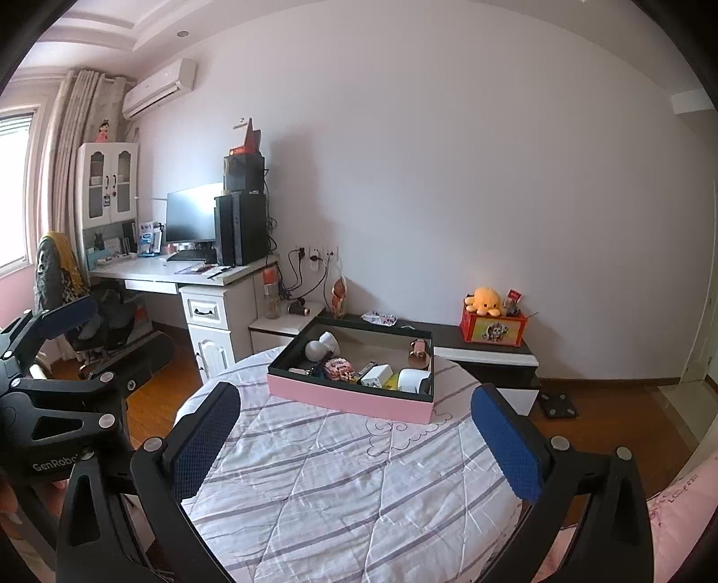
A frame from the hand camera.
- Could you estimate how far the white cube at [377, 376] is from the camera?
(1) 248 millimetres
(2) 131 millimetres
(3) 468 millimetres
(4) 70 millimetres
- 3
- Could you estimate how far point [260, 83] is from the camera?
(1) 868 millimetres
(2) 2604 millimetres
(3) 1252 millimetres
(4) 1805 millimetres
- 3
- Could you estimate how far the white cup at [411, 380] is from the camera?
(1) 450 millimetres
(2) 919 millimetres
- 1
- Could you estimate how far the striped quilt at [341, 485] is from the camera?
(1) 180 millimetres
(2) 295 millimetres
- 2
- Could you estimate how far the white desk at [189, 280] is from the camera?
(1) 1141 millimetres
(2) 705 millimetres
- 1
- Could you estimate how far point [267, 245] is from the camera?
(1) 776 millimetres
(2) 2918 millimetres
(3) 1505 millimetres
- 3
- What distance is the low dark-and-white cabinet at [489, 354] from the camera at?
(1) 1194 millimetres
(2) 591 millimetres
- 1
